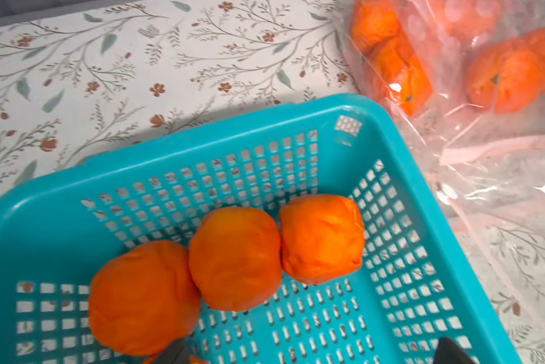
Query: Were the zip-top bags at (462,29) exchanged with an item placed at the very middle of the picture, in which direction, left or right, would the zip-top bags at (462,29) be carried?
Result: left
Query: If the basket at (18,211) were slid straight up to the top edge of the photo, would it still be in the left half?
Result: yes
